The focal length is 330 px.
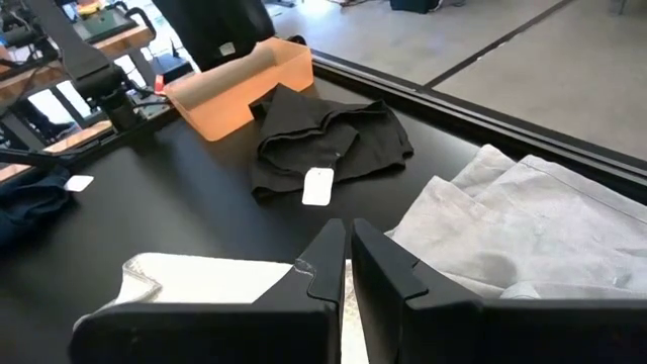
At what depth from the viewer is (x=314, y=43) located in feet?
10.708

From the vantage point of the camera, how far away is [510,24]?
2.576 m

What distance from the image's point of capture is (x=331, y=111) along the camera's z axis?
49.3cm

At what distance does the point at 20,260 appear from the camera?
46.5cm

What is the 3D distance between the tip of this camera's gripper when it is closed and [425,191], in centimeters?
24.4

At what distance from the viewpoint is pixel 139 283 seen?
0.357 meters

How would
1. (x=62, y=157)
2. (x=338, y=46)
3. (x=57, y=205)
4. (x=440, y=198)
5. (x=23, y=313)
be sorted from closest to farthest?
(x=440, y=198), (x=23, y=313), (x=57, y=205), (x=62, y=157), (x=338, y=46)

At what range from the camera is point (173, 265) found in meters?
0.369

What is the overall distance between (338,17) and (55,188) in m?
3.689

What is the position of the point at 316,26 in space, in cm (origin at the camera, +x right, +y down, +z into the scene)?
(-4.7, -169.5, 361.7)

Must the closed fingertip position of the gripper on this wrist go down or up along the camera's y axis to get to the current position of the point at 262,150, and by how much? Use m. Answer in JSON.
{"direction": "up", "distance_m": 0.061}

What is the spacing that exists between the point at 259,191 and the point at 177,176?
0.167m

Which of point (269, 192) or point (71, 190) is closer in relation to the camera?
point (269, 192)

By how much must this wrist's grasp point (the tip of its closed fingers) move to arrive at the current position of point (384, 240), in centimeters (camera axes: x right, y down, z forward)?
(0.6, -0.2, -2.2)

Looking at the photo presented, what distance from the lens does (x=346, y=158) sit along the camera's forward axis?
43.5 cm

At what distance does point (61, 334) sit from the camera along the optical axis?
351 mm

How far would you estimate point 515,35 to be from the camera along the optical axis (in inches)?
94.96

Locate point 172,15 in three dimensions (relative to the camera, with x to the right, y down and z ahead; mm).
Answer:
(-223, -246, 487)

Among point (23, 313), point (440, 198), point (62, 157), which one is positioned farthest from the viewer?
point (62, 157)

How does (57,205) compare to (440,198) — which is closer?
(440,198)

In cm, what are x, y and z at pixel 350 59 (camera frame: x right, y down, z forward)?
(25.1, -104.0, 281.8)

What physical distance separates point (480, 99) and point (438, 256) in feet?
6.427

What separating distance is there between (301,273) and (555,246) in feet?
0.962

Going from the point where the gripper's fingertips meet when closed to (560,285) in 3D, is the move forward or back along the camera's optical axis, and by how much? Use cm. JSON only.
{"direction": "forward", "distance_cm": 11.7}

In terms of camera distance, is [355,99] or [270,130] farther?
[355,99]

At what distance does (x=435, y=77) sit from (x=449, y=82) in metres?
0.131

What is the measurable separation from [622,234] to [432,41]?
275.9 centimetres
